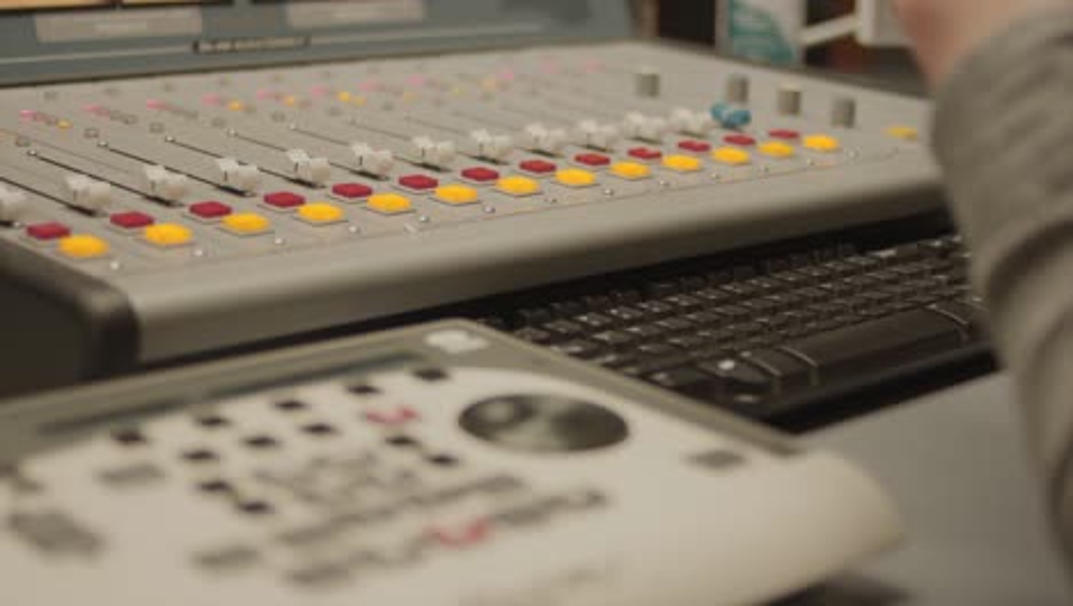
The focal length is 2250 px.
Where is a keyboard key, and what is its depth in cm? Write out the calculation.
Position in the image: (876, 345)
Edges: (782, 350), (959, 331)
Size in the image = sqrt((959 - 782)**2 + (350 - 331)**2) = 178 px
Physical size ~ 10.0 cm
Depth = focal length * physical size / size in the image = 2250 * 10.0 / 178 = 126.4 cm
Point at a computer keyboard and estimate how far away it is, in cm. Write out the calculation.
Position in the image: (769, 324)
Edges: (484, 320), (984, 315)
Size in the image = sqrt((984 - 484)**2 + (320 - 315)**2) = 500 px
Physical size ~ 28.9 cm
Depth = focal length * physical size / size in the image = 2250 * 28.9 / 500 = 130.1 cm
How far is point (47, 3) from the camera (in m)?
1.67
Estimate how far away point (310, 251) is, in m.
1.26
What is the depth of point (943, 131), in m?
1.02
